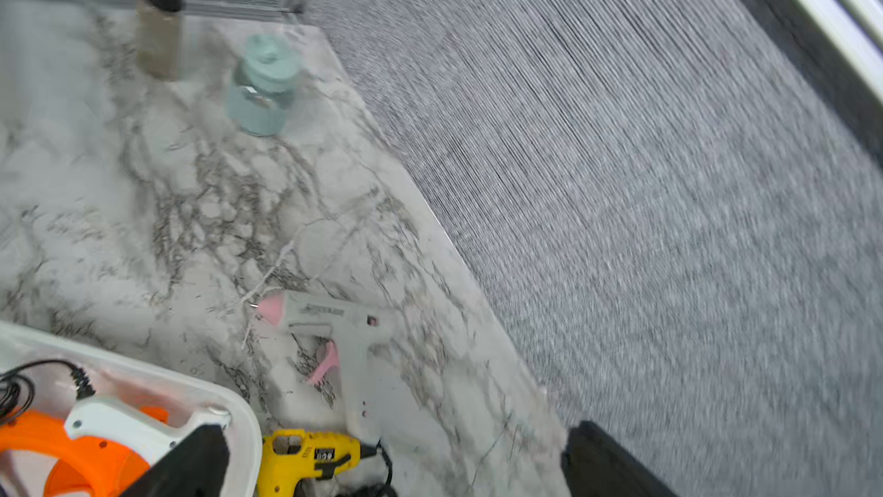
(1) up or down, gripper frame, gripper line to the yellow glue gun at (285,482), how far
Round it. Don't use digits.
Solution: Down: nine inches.
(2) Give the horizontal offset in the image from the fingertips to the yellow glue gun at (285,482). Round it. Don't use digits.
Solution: Left: four inches.
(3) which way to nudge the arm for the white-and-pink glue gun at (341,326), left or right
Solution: Left.
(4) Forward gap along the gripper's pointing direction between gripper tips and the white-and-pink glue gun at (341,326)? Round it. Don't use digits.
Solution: Ten inches.
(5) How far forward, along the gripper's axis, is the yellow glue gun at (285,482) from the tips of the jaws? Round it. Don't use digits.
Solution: Five inches.
